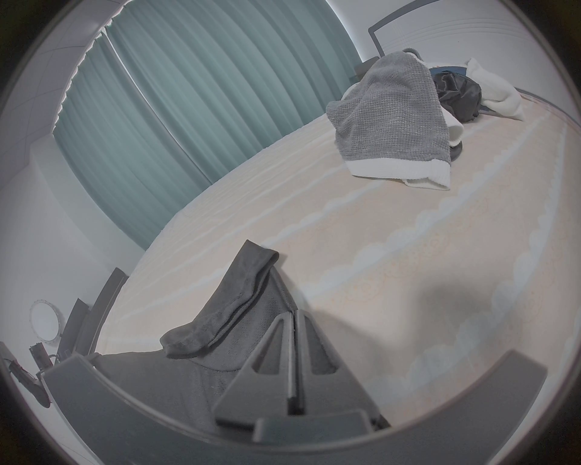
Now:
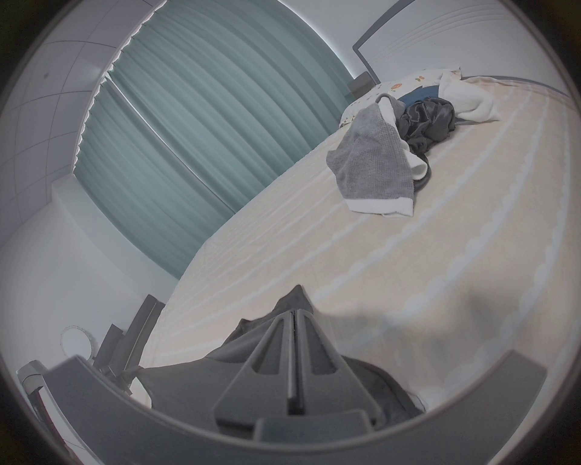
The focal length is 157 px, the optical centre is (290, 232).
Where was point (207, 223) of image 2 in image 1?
[182, 194]
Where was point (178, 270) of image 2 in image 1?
[146, 241]
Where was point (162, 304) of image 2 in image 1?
[127, 278]
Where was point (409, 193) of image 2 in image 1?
[446, 156]
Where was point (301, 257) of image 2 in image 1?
[275, 233]
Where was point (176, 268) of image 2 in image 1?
[145, 240]
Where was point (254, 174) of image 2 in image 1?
[239, 146]
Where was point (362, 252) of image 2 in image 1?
[376, 231]
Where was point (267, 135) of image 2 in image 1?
[259, 105]
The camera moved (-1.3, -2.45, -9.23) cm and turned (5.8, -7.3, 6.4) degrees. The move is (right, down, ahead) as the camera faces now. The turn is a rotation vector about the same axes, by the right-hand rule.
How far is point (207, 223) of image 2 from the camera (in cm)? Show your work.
Same point in image 1: (182, 194)
Lens distortion: too large to triangulate
Depth ~ 167.0 cm
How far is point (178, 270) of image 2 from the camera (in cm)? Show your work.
Same point in image 1: (146, 241)
Lens distortion: too large to triangulate
Depth ~ 206.4 cm
